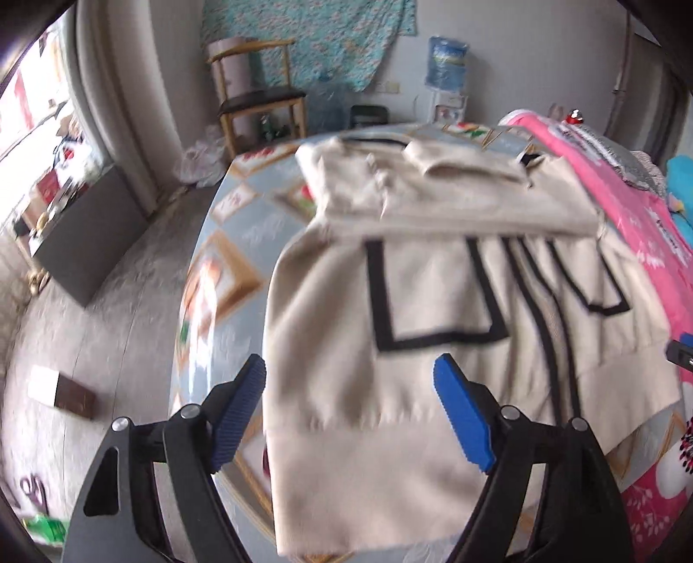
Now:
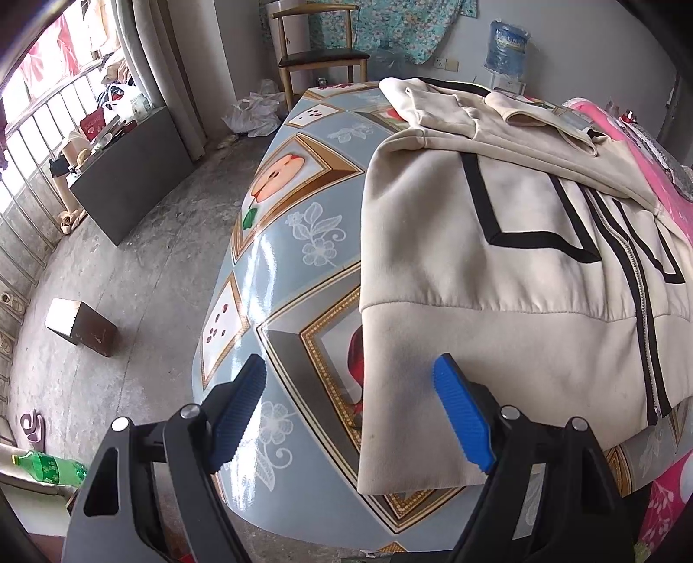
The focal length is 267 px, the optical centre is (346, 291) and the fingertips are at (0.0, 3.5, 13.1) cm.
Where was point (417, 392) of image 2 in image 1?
[307, 495]
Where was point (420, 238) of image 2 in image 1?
[308, 366]
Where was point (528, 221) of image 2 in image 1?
[426, 317]
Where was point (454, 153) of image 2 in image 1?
[358, 244]
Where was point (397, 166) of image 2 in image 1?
[297, 276]
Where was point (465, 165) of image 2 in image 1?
[369, 255]
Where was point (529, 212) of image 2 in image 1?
[429, 304]
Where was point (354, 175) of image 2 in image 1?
[261, 288]
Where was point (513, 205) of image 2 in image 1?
[414, 298]
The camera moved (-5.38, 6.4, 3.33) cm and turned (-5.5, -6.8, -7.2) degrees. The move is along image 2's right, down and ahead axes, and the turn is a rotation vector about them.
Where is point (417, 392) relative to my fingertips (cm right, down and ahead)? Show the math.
Same point in image 1: (307, 495)
Lens distortion: too large to triangulate
Estimated depth ≈ 10.7 cm
Right of the camera ≈ 3.1 cm
Down from the camera ≈ 4.4 cm
Offset = (right, down, depth) - fingertips = (3.1, 4.4, 10.7) - (0.0, 3.5, 13.1) = (3.1, 0.9, -2.4) cm
Between the fingers? maybe
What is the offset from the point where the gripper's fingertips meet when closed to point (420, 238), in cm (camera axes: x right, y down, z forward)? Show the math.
Same point in image 1: (308, 366)
Lens distortion: small
Corrected for the turn = (308, 366) rotated by (5.5, 6.8, 7.2) degrees = (333, 335)
Disparity in y = 335 - 238 = 97 px
Pixels from centre = 335 - 291 = 44 px
Depth = (focal length · move down - pixels from centre · move ahead) / disparity = (267 · 6.4 - 44 · 3.33) / 97 = (1708.8 - 146.52) / 97 = 1562.28 / 97 = 16.1 cm
Right of the camera ≈ 4.7 cm
Down from the camera ≈ -3.3 cm
Offset = (right, down, depth) - fingertips = (4.7, -3.3, 16.1) - (0.0, 3.5, 13.1) = (4.7, -6.8, 3.0) cm
Between the fingers? no
